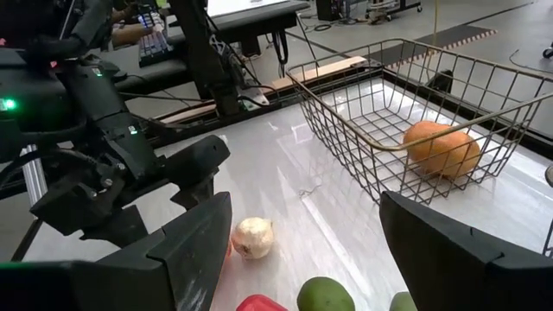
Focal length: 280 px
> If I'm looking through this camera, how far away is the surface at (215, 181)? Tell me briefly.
From the lens, the surface at (215, 181) is about 48.9 cm away.
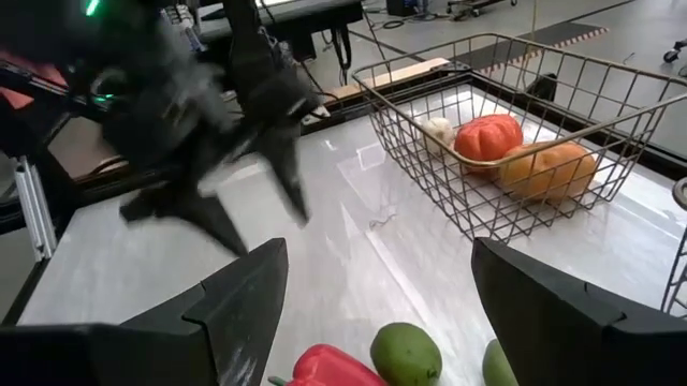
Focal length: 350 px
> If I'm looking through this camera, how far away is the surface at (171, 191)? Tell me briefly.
From the lens, the surface at (171, 191) is about 28.0 cm away.
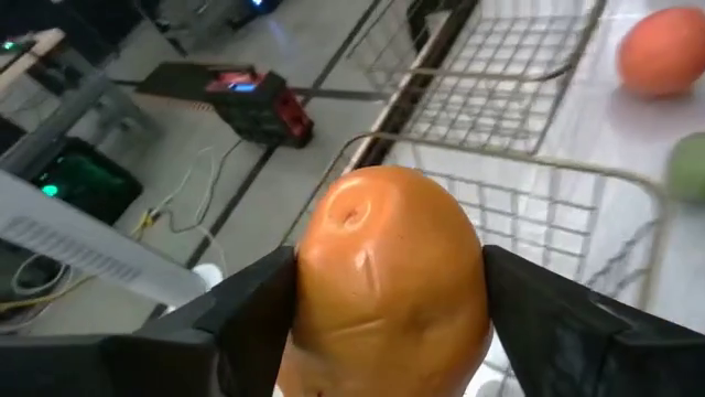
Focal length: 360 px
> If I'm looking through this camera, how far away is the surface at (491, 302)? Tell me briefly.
From the lens, the surface at (491, 302) is about 9.8 cm away.
